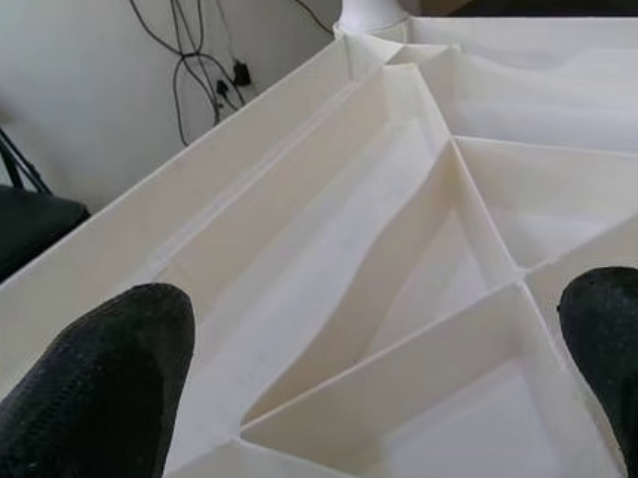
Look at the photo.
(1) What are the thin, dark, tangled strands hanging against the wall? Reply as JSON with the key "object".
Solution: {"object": "cables"}
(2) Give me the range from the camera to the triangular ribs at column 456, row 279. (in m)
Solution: about 0.192 m
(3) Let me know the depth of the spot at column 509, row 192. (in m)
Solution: about 0.208 m
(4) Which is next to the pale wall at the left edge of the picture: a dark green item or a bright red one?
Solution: A dark green item is next to the pale wall.
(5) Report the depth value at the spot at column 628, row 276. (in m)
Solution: about 0.090 m
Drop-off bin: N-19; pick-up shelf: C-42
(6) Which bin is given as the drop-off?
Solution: Bin N-19
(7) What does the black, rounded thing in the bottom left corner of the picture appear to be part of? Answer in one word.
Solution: Gripper
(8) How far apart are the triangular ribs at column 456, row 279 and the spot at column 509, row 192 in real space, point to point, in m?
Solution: about 0.040 m
